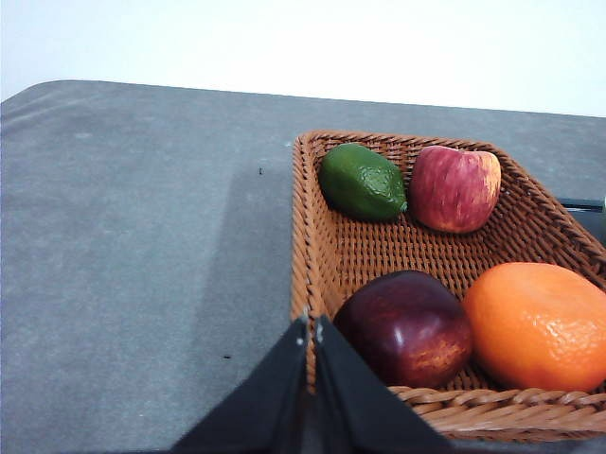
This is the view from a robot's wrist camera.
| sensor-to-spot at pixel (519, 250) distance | 32.6 centimeters |
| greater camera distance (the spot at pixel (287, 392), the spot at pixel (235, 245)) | the spot at pixel (235, 245) |
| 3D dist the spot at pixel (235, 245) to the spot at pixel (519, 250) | 22.0 centimeters |
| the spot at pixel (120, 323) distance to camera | 27.2 centimeters |
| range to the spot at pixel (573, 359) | 19.9 centimeters |
